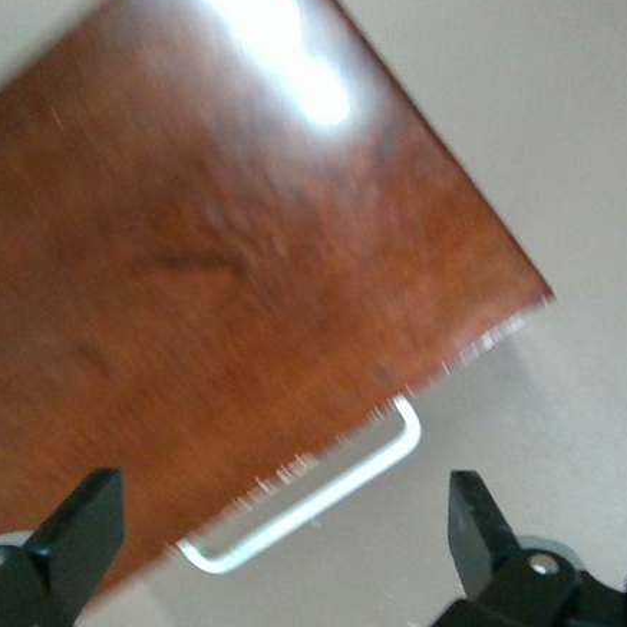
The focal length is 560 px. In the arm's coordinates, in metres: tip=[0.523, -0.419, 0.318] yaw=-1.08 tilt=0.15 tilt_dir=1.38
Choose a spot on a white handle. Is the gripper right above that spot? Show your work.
White handle: at (260, 540)
Spot straight below the gripper: (325, 417)
Error right in the image ~ -0.048 m
Error up in the image ~ -0.089 m
Image right, in the arm's axes = (cos(yaw), sin(yaw)) = (cos(-1.08), sin(-1.08)) = (0.471, -0.882)
Image up, in the arm's axes = (-sin(yaw), cos(yaw)) = (0.882, 0.471)
Move = error right * image right + error up * image up = -0.048 * (0.471, -0.882) + (-0.089) * (0.882, 0.471) = (-0.101, 0.000) m
Goal = tip + move = (0.523, -0.419) + (-0.101, 0.000) = (0.422, -0.419) m
Length of the move = sqrt((-0.101)**2 + 0.000**2) = 0.101 m
Lined up (within 0.02 m)? 0.101 >= 0.02, so no
